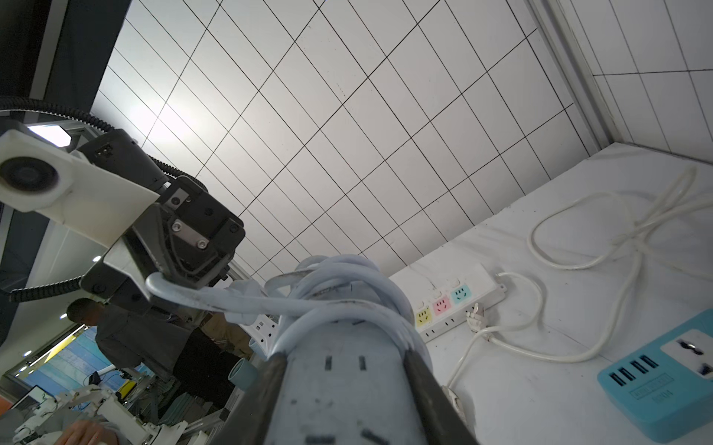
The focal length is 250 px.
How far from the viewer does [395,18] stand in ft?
1.72

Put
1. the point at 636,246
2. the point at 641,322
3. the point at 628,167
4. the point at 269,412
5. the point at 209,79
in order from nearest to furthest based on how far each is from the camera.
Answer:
1. the point at 269,412
2. the point at 641,322
3. the point at 636,246
4. the point at 628,167
5. the point at 209,79

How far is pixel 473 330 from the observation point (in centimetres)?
41.1

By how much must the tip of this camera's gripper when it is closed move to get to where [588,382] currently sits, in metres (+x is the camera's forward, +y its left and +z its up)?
(0.186, -0.274, -0.119)

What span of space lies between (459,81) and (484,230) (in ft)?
1.06

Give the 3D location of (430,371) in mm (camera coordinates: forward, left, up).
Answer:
(81, -27, -45)

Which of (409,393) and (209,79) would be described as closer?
(409,393)

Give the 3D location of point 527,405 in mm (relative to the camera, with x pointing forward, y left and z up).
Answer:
(306, -222, -212)

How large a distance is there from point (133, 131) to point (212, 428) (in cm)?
93.9

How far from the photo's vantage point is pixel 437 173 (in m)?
0.65

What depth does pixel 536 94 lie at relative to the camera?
53.7 cm

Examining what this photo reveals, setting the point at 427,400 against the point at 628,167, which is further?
the point at 628,167

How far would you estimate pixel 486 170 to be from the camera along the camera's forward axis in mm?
620

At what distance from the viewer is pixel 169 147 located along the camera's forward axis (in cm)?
74.0

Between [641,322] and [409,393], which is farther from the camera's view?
[641,322]

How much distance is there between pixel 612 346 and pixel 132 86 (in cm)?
108.8

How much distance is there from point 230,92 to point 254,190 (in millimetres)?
251

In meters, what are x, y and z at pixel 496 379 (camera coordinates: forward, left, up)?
(0.350, -0.212, -0.207)

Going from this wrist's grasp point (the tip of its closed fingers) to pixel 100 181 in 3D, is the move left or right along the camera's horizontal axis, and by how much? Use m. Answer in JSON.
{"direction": "left", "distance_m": 0.165}

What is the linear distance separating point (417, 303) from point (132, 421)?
1076 millimetres

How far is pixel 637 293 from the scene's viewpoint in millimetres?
307

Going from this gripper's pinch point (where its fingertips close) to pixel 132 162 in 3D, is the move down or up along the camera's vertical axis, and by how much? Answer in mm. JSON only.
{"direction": "up", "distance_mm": 100}

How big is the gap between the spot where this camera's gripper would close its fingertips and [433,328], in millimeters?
427

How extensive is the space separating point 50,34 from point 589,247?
256.8 cm

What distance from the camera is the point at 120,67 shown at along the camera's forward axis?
665 millimetres

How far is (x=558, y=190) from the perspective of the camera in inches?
20.55

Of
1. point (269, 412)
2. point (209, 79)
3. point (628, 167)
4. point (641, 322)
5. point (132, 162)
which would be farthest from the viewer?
point (209, 79)
